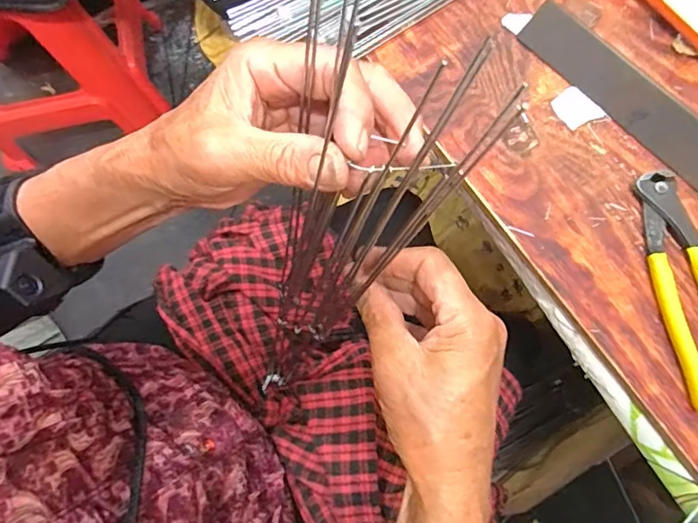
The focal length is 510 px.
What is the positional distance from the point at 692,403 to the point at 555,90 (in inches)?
9.89

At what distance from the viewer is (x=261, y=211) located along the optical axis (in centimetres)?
57.7

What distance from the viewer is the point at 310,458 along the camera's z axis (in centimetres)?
46.9

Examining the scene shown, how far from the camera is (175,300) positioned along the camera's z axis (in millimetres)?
522

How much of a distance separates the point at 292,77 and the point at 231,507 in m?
0.30

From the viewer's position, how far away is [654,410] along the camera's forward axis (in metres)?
0.33

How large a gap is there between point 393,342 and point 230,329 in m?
0.28

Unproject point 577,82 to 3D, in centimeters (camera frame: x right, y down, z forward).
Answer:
(18.8, -14.7, 40.2)

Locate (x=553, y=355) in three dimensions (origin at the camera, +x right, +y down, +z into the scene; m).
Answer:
(0.395, 0.180, 0.978)

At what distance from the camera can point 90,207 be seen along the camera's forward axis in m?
0.29

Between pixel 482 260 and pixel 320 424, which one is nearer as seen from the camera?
pixel 320 424

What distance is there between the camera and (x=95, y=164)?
27.3 cm

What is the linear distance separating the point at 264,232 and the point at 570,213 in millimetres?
308

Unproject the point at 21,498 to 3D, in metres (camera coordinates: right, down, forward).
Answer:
(-0.127, 0.091, 0.217)

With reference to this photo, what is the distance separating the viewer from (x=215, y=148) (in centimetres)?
21.9

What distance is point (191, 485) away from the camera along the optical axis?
32.5 centimetres

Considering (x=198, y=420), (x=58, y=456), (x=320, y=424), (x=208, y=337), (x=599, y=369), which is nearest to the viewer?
(x=58, y=456)

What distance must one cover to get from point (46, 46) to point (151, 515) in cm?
96.1

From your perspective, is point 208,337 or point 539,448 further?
point 539,448

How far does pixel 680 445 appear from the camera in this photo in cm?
32.8

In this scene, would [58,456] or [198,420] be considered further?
[198,420]

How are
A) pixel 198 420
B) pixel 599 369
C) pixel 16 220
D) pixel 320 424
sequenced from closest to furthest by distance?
pixel 16 220 < pixel 599 369 < pixel 198 420 < pixel 320 424

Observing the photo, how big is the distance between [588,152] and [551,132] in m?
0.03
